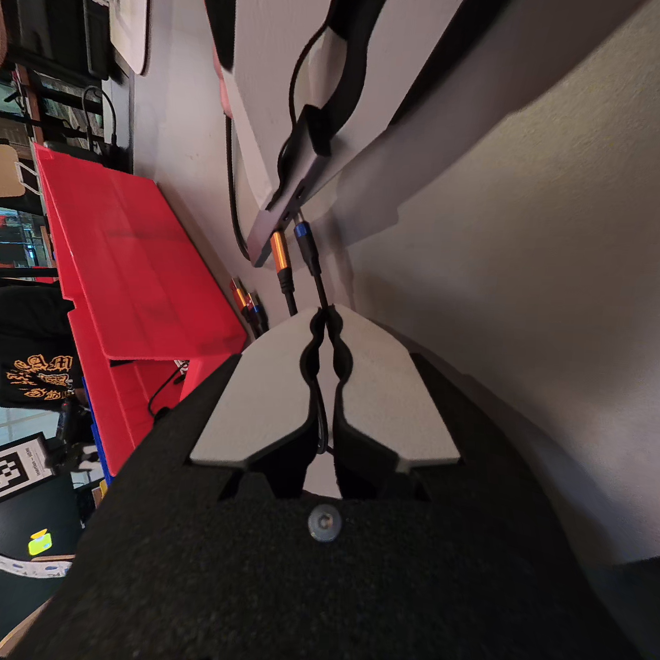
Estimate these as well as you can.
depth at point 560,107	0.087 meters
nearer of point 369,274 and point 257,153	point 257,153
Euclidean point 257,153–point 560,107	0.103 meters
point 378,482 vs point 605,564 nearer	point 378,482
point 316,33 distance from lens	0.080 meters
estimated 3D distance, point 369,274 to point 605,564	0.145 meters
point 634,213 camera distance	0.080 meters
